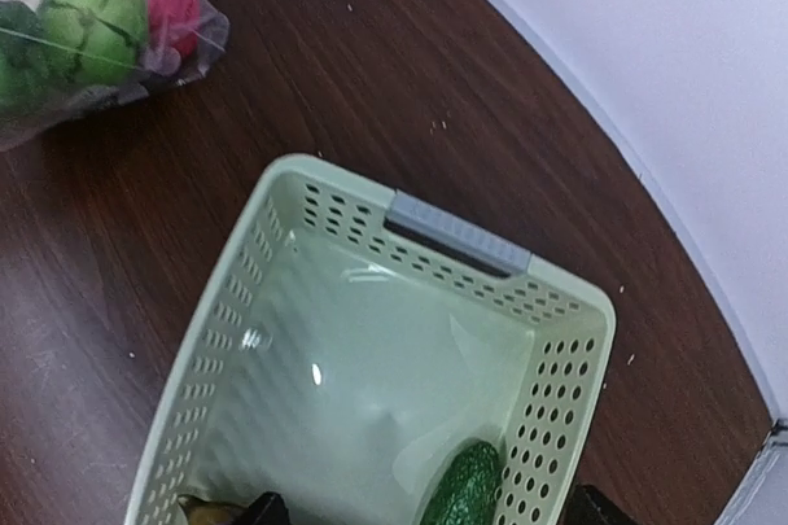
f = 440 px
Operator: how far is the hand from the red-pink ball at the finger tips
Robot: Around 33.6 centimeters to the red-pink ball.
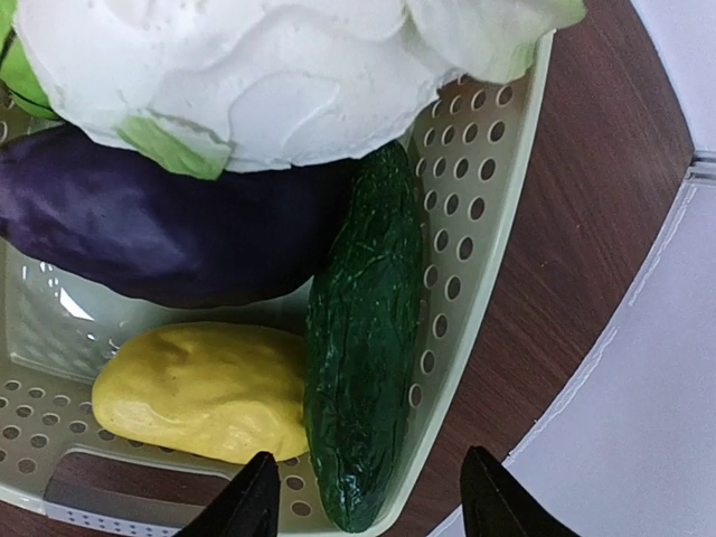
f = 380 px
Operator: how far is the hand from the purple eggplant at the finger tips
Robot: Around 8.2 centimeters to the purple eggplant.
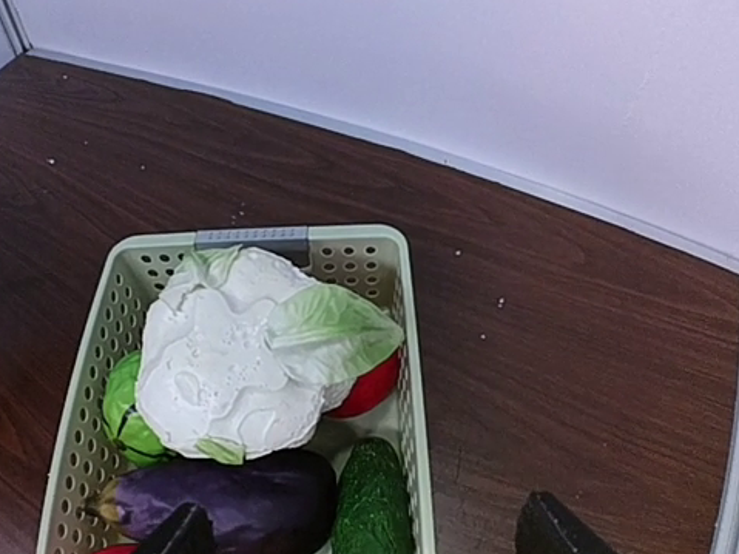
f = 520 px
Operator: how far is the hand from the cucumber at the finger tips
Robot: Around 17.4 centimeters to the cucumber.
